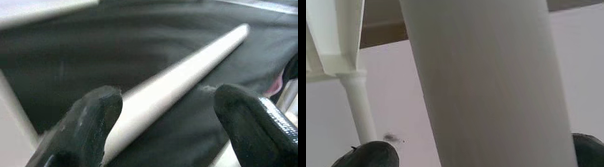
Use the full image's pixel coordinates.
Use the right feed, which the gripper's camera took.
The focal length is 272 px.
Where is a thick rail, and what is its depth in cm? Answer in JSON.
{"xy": [485, 100], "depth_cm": 6.1}
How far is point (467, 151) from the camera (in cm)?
6.5
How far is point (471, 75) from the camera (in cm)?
6.1
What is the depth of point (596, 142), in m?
0.077
